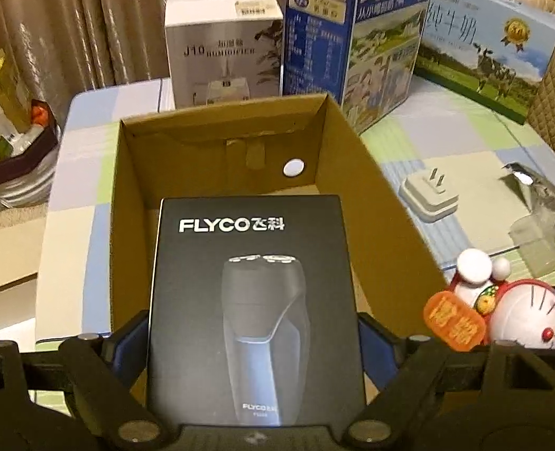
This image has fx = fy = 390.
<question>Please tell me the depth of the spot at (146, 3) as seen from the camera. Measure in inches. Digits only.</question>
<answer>48.9</answer>
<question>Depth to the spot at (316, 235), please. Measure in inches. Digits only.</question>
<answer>6.2</answer>
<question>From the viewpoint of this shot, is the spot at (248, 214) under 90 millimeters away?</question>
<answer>no</answer>
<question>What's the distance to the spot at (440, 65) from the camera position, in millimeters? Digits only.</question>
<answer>644</answer>
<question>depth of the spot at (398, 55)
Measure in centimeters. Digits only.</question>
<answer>50.3</answer>
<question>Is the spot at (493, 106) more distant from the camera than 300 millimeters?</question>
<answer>yes</answer>
